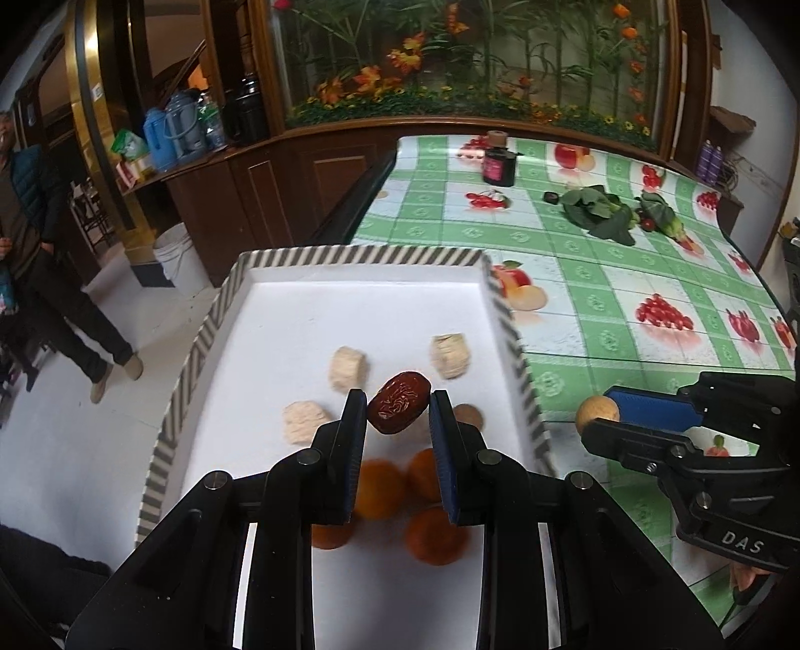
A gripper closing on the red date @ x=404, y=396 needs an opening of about 18 mm.
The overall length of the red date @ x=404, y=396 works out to 28 mm.
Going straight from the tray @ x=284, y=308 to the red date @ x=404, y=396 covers 175 mm.
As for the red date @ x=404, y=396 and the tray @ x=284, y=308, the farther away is the tray.
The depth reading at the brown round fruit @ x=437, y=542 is 119 mm.
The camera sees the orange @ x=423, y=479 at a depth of 142 mm.
